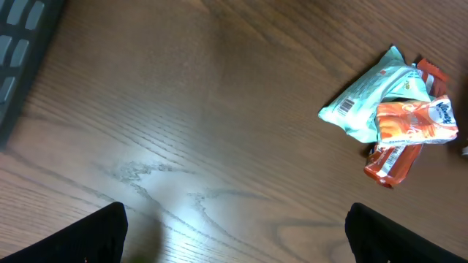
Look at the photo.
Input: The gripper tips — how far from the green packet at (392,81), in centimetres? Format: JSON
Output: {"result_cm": 25.9}
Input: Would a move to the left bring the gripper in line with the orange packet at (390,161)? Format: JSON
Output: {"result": false}
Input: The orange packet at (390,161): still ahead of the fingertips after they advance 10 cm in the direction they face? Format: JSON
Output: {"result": true}
